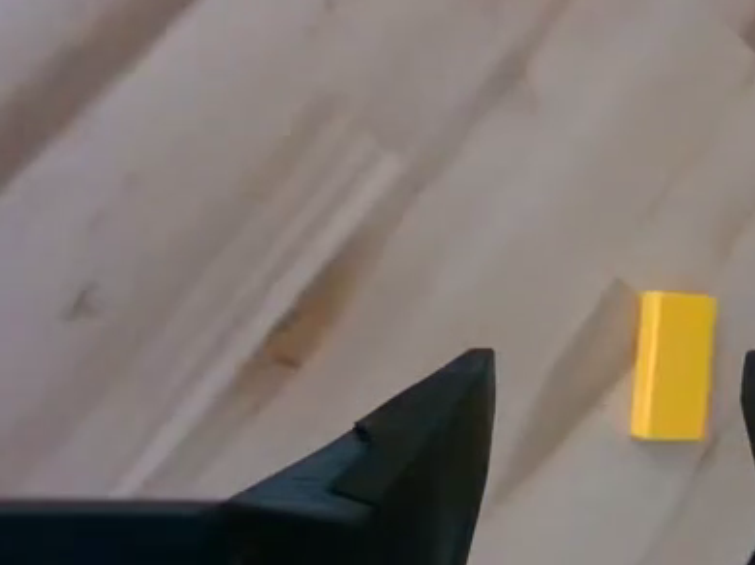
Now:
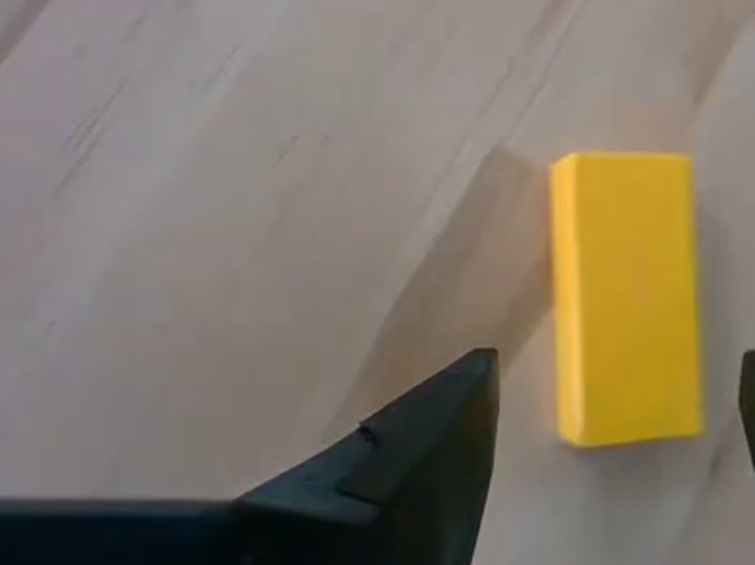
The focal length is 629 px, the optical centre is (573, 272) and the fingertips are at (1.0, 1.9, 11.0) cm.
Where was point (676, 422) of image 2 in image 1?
[696, 432]
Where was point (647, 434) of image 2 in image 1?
[677, 436]
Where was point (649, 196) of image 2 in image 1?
[690, 316]
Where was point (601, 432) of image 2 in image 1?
[661, 434]
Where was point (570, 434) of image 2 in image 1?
[640, 432]
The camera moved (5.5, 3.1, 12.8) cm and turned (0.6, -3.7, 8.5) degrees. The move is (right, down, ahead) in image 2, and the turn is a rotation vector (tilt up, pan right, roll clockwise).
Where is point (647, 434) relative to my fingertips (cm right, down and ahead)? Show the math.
Match in image 1: (677, 436)
Lens distortion: small
Without the rotation = (677, 436) rotated by (-0.6, 3.7, -8.5) degrees = (744, 425)
Parallax in x = 744 - 647 = 97 px
Pixels from centre = 744 - 573 = 171 px
Depth = (focal length × move right - pixels from centre × move ahead) / parallax = (629 × 5.5 - 171 × 12.8) / 97 = (3459.5 - 2188.8) / 97 = 1270.7 / 97 = 13.1 cm
Right of the camera = (x - centre x) × depth / focal length = (647 - 573) × 13.1 / 629 = 1.5 cm
Down from the camera = (y - centre y) × depth / focal length = (434 - 272) × 13.1 / 629 = 3.4 cm
Offset = (right, down, depth) - fingertips = (1.5, 3.4, 13.1) - (1.0, 1.9, 11.0) = (0.5, 1.5, 2.1) cm
Is that point where the fingertips would close? no
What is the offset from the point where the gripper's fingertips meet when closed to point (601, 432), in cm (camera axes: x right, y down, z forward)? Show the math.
Match in image 1: (661, 434)
Lens distortion: small
Without the rotation = (661, 434) rotated by (-0.6, 3.7, -8.5) degrees = (727, 425)
Parallax in x = 727 - 601 = 126 px
Pixels from centre = 727 - 573 = 154 px
Depth = (focal length × move right - pixels from centre × move ahead) / parallax = (629 × 5.5 - 154 × 12.8) / 126 = (3459.5 - 1971.2) / 126 = 1488.3 / 126 = 11.8 cm
Right of the camera = (x - centre x) × depth / focal length = (601 - 573) × 11.8 / 629 = 0.5 cm
Down from the camera = (y - centre y) × depth / focal length = (432 - 272) × 11.8 / 629 = 3.0 cm
Offset = (right, down, depth) - fingertips = (0.5, 3.0, 11.8) - (1.0, 1.9, 11.0) = (-0.5, 1.1, 0.8) cm
Is that point where the fingertips would close? maybe
